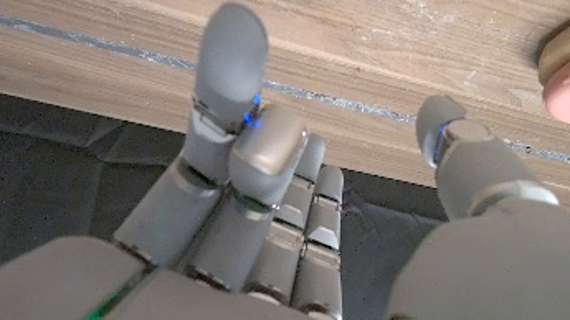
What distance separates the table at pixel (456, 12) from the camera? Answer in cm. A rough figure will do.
Approx. 22cm
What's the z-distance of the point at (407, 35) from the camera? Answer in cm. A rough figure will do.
Approx. 25cm
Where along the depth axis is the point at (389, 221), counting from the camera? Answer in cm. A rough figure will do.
Approx. 63cm
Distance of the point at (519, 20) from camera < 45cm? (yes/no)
Yes
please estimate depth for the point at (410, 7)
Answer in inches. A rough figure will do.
Approx. 9in
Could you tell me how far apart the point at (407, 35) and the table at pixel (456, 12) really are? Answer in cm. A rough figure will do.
Approx. 4cm
